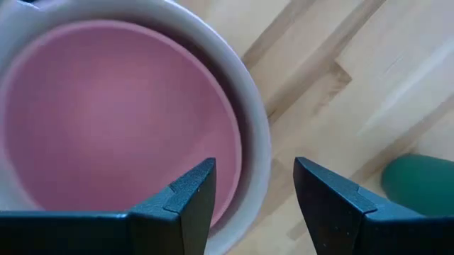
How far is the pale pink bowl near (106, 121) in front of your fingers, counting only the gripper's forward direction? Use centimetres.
6

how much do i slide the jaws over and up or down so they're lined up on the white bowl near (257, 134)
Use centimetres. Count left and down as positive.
(-1, -1)

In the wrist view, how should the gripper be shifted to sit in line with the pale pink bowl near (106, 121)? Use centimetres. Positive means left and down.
(+10, +0)

